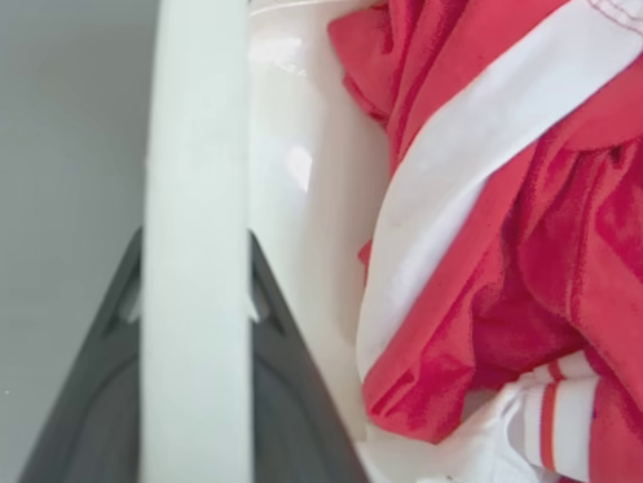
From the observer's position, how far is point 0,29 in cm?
23.8

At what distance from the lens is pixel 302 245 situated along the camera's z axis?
0.680 ft

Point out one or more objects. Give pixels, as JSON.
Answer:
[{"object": "handle", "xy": [196, 215]}]

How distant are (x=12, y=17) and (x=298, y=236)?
0.155 meters

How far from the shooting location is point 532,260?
19.4 cm

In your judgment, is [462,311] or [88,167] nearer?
[462,311]

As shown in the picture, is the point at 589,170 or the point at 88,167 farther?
the point at 88,167

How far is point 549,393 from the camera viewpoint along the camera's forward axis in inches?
7.80

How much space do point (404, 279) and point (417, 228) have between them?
0.015m

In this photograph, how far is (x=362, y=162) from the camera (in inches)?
8.29

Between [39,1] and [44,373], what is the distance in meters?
0.156

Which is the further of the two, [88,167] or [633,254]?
[88,167]

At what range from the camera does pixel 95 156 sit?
0.249 meters

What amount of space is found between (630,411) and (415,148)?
3.70 inches

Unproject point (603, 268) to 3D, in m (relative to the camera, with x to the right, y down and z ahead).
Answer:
(0.073, 0.007, 0.188)

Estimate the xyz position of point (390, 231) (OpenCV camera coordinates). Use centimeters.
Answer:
(1.8, -0.3, 18.7)

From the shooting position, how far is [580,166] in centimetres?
19.3

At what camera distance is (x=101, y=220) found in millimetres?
253
